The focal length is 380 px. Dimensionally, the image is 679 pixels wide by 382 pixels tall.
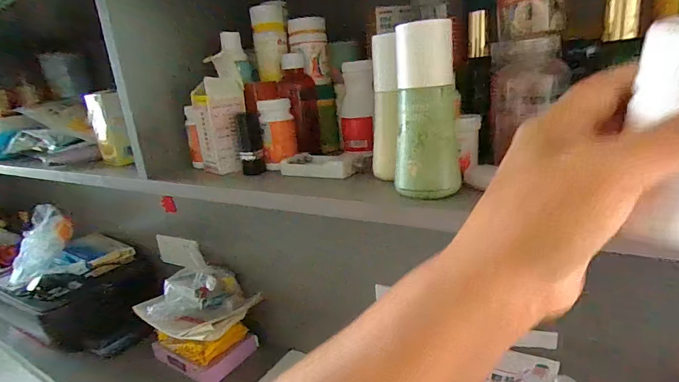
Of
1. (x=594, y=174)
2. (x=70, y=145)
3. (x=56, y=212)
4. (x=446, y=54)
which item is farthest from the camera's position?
(x=56, y=212)

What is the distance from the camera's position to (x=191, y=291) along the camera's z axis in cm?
91.9

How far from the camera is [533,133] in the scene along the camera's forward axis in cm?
17.8

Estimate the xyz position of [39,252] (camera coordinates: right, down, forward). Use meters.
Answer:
(-0.900, 0.186, 1.137)

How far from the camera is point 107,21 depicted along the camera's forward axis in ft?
1.453

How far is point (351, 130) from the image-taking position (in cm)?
48.6

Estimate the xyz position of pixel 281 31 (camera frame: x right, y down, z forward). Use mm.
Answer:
(-78, -215, 511)

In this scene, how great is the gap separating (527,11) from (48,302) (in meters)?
1.302

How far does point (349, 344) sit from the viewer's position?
0.653ft

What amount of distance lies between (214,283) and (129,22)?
611 mm

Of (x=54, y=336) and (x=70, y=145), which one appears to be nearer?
(x=70, y=145)

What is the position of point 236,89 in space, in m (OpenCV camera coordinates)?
(-0.126, -0.124, 0.463)

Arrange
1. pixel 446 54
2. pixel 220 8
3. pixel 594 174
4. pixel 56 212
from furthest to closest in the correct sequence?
pixel 56 212 → pixel 220 8 → pixel 446 54 → pixel 594 174

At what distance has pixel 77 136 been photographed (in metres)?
0.780

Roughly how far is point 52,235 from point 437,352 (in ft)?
4.297

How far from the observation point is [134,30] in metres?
0.474

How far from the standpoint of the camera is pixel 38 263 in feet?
3.848

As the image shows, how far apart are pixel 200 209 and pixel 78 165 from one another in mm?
338

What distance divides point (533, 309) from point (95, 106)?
2.196ft

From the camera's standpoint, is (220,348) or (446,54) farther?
(220,348)

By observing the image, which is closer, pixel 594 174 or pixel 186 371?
pixel 594 174

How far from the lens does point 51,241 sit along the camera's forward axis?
44.54 inches

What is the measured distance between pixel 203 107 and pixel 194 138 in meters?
0.052
